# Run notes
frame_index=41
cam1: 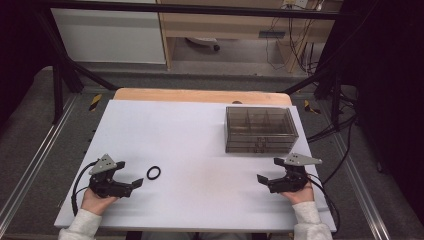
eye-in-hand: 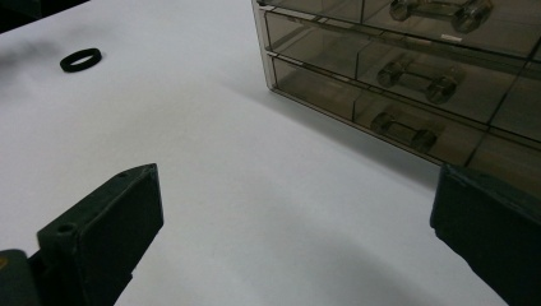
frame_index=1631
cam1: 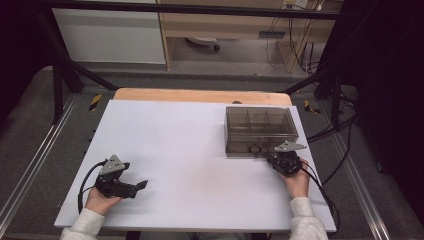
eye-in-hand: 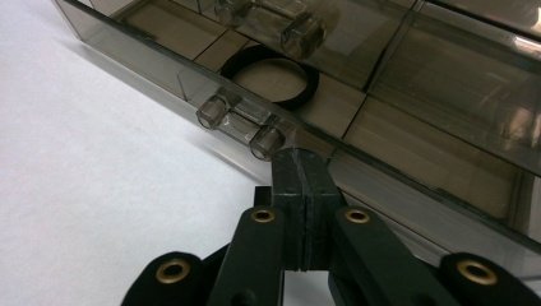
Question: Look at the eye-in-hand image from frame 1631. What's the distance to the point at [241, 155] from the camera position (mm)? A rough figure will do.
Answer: About 123 mm from the camera.

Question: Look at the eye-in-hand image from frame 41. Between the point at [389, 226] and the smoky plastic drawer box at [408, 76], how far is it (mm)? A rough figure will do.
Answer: It's about 77 mm.

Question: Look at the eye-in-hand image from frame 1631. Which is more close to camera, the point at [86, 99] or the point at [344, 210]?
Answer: I'd say the point at [344, 210].

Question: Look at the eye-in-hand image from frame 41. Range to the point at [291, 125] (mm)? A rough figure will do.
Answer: 206 mm, roughly.

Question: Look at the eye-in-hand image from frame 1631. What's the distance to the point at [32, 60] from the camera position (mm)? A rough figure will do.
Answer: 146 mm.

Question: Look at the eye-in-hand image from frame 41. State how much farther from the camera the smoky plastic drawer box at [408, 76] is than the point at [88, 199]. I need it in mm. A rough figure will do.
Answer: Something like 73 mm.

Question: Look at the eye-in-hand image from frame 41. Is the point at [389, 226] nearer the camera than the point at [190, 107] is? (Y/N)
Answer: Y

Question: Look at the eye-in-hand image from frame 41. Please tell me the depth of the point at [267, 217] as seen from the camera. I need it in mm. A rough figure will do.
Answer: 159 mm, roughly.

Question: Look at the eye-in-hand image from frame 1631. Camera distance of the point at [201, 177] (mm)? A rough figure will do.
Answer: About 118 mm.

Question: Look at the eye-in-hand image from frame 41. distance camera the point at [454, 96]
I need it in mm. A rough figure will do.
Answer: Maybe 133 mm.

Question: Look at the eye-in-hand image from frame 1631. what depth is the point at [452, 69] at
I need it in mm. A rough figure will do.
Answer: 72 mm from the camera.

